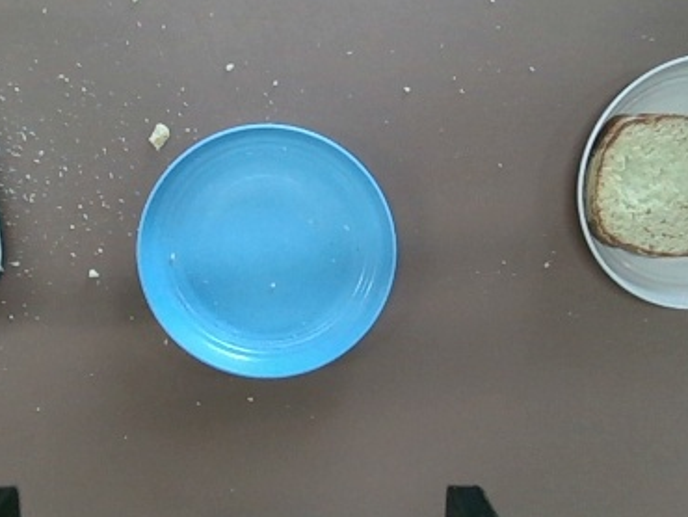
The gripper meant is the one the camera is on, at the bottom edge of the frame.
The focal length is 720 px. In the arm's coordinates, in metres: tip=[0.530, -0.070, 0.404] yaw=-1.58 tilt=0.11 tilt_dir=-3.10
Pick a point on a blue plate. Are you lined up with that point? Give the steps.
Blue plate: at (264, 229)
Going straight down, the gripper lands at: (265, 206)
Error right in the picture ~ 0.000 m
Error up in the picture ~ -0.018 m
Picture right, in the arm's axes = (cos(yaw), sin(yaw)) = (cos(-1.58), sin(-1.58)) = (-0.009, -1.000)
Picture up, in the arm's axes = (-sin(yaw), cos(yaw)) = (1.000, -0.009)
Move = error right * picture right + error up * picture up = 0.000 * (-0.009, -1.000) + (-0.018) * (1.000, -0.009) = (-0.018, 0.000) m
Target = tip + move = (0.530, -0.070) + (-0.018, 0.000) = (0.512, -0.070) m
Length of the move = sqrt((-0.018)**2 + 0.000**2) = 0.018 m
Lined up (within 0.02 m)? 0.018 < 0.02, so yes
